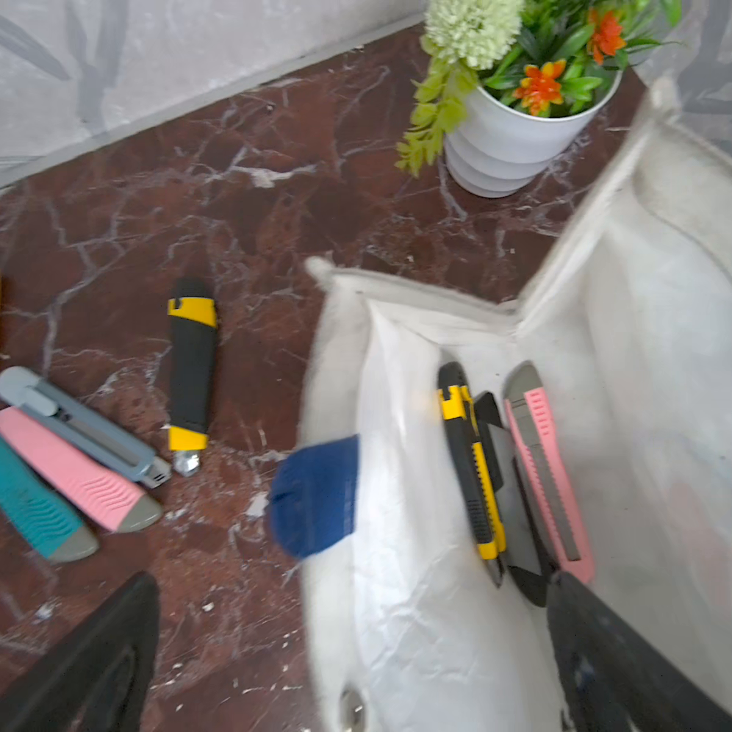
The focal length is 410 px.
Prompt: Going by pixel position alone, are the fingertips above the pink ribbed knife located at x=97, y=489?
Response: No.

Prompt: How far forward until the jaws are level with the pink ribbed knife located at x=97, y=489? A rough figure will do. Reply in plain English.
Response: About 18 centimeters.

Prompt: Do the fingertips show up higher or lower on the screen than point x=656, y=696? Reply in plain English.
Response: The fingertips are higher in the frame.

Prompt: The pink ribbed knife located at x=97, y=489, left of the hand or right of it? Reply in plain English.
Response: It's left for the pink ribbed knife located at x=97, y=489.

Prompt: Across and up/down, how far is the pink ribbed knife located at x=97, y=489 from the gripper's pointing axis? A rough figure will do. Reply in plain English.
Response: Aligning the claw with the pink ribbed knife located at x=97, y=489 in the end effector's frame takes 20 centimeters left and 14 centimeters down.

